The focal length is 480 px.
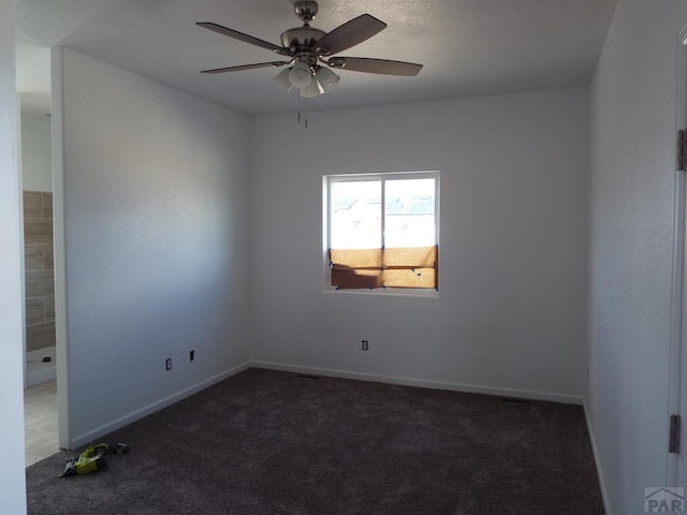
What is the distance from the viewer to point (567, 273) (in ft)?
13.5

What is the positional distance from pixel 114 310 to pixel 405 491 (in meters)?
2.41

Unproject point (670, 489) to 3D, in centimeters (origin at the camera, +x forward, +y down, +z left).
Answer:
(135, 65, -92)

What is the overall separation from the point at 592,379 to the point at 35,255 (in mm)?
5194

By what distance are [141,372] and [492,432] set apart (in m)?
2.75

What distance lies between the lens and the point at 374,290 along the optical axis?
15.9 feet

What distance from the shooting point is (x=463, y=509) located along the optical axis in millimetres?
2561

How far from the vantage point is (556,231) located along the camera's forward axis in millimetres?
4117

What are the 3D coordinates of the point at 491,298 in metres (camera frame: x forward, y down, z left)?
(4.32, 0.37, -1.33)

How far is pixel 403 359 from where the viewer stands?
15.2ft

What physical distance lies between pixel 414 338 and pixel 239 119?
285 cm

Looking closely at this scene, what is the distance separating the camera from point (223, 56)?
3285 mm

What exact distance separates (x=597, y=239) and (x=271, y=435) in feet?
8.76

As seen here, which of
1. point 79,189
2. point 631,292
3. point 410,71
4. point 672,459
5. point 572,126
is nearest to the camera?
point 672,459

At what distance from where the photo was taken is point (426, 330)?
4551 millimetres

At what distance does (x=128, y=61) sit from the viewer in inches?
135

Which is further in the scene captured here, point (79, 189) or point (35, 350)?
point (35, 350)

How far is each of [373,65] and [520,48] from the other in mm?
1188

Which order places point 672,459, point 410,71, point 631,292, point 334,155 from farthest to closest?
point 334,155, point 410,71, point 631,292, point 672,459

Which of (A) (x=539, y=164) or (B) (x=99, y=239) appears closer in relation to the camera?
(B) (x=99, y=239)

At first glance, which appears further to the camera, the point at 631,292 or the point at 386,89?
the point at 386,89

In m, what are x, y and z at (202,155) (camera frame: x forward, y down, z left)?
(4.45, -0.95, 1.31)

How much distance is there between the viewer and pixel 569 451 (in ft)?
10.6
